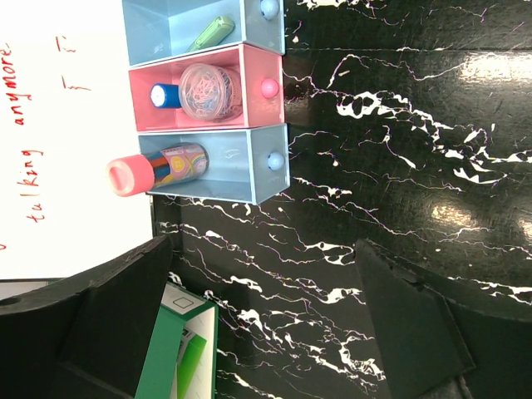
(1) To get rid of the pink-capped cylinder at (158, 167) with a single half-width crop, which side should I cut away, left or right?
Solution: left
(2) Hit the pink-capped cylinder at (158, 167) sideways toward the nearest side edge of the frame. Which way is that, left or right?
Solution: left
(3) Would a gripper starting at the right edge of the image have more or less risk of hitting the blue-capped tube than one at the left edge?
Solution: less
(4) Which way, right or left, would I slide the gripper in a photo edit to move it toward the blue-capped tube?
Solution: left
